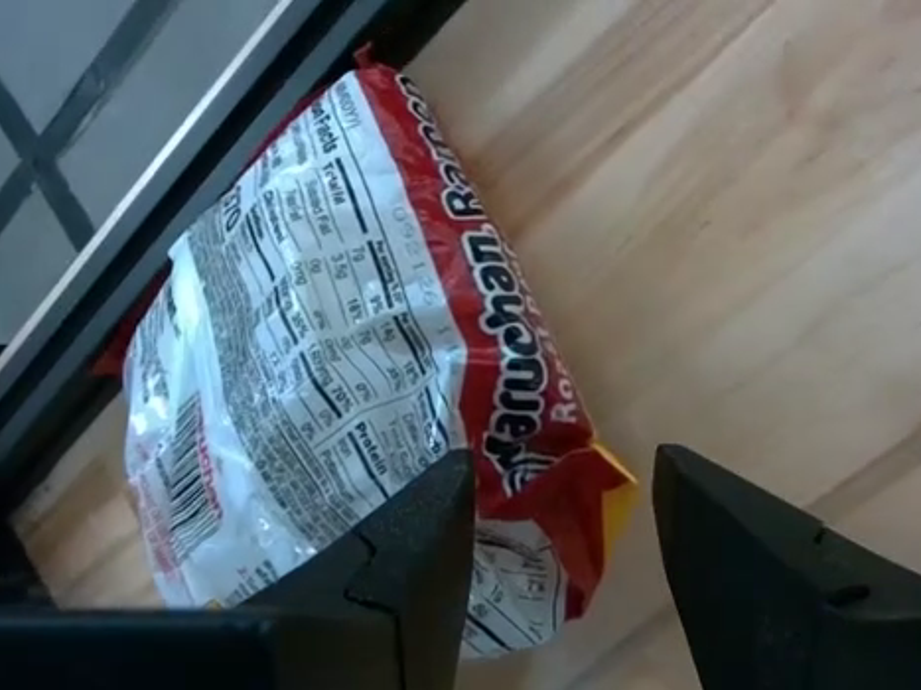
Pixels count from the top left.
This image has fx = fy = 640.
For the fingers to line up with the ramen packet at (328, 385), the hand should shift 4.4 cm to the left.
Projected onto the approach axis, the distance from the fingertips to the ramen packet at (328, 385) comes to 1.6 cm.
